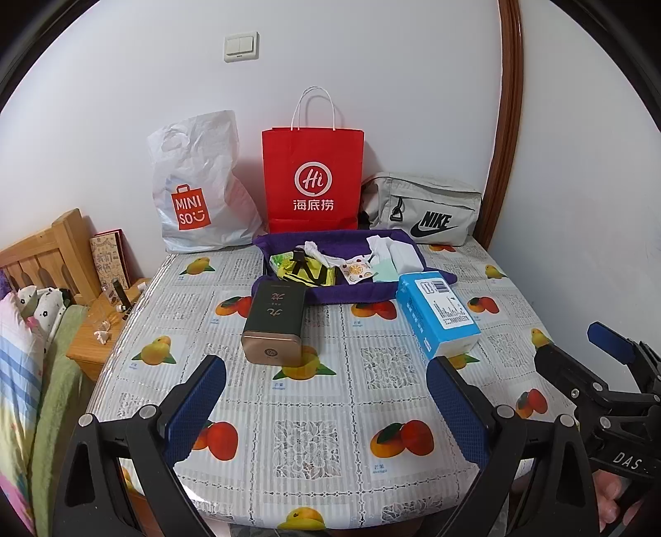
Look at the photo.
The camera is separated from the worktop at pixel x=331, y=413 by 30.0 cm.
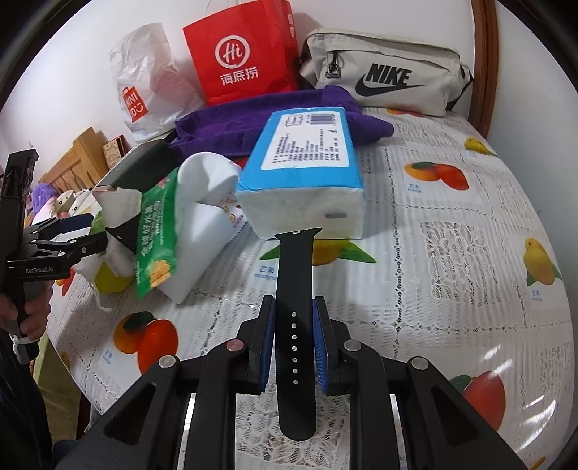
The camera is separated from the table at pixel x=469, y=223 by 16.4 cm.
